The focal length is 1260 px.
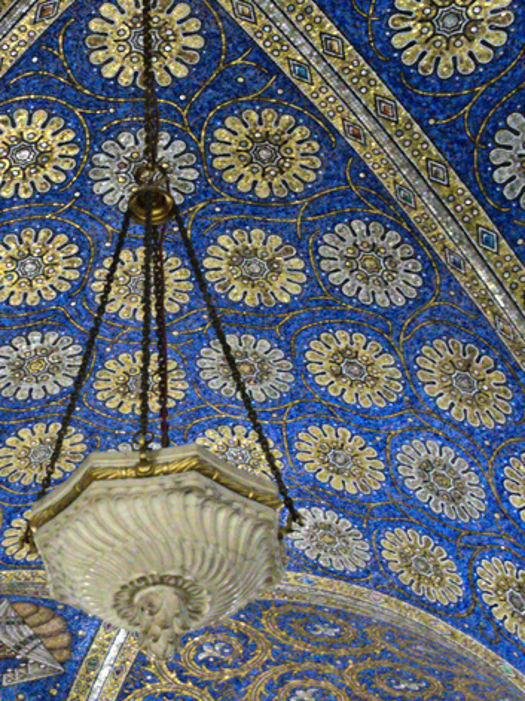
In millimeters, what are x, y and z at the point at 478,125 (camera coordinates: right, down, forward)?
(932, -977, 5531)

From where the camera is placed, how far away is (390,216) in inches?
228

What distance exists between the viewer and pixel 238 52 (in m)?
5.43

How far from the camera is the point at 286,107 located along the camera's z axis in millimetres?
5588

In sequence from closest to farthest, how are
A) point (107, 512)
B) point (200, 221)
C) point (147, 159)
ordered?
point (107, 512) → point (147, 159) → point (200, 221)

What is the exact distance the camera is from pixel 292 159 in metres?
5.74

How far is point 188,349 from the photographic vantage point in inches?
256

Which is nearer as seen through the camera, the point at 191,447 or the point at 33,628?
the point at 191,447

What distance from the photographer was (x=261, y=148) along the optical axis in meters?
5.72

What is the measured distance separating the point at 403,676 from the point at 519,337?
2917mm

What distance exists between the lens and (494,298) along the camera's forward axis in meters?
5.77

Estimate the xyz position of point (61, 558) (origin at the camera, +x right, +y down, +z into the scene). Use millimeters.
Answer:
(-698, 723, 4369)

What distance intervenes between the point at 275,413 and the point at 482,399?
1135 mm

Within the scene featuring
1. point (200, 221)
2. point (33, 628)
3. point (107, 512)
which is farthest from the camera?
point (33, 628)

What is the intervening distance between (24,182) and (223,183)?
92 cm

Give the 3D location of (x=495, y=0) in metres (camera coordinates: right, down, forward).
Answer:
(0.96, -1.45, 5.25)

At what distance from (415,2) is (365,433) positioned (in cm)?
229

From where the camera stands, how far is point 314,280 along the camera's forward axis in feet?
20.1

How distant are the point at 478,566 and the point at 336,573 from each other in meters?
0.88

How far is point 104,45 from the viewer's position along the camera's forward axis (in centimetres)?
539

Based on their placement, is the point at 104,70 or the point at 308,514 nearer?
the point at 104,70

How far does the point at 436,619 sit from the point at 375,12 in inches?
135

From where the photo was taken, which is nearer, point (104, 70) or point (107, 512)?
point (107, 512)
